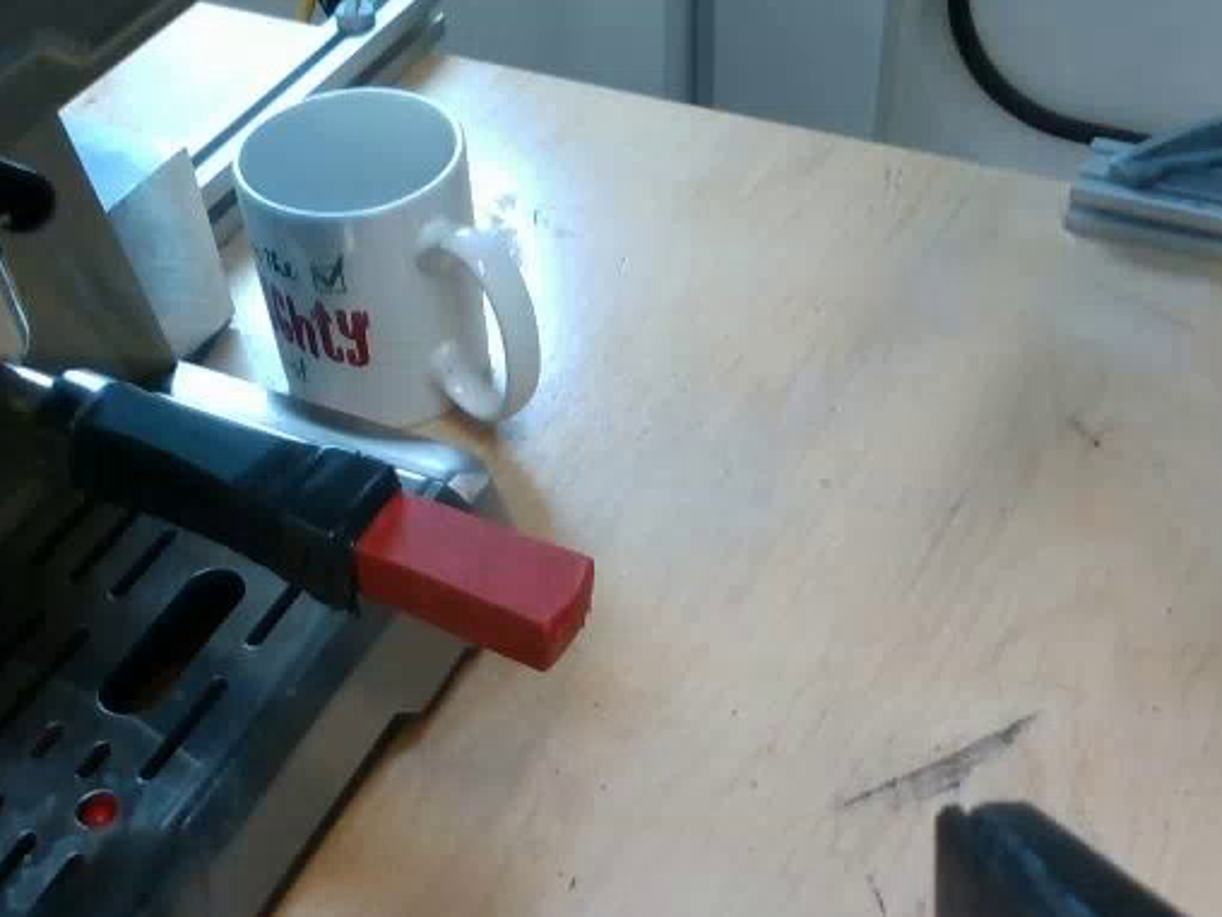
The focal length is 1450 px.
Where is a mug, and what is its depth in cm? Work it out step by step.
Pixel: (376, 263)
Edges: (342, 93), (429, 416)
Size in the image = √((429 - 342)² + (416 - 93)²) = 335 px
Real size ≈ 11.9 cm
Depth = focal length · real size / size in the image = 1450 · 11.9 / 335 = 51.5 cm
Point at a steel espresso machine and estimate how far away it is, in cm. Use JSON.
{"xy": [70, 696], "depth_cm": 39.9}
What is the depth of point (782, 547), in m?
0.496
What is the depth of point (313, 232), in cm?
48.4
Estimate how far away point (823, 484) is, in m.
0.515
